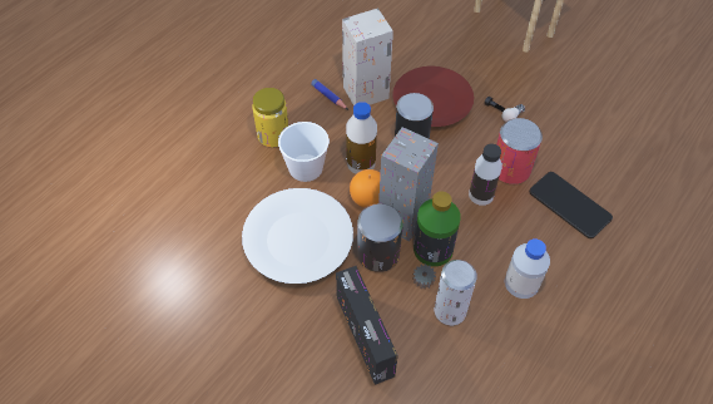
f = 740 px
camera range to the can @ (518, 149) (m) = 1.29
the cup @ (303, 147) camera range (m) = 1.40
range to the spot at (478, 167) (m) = 1.29
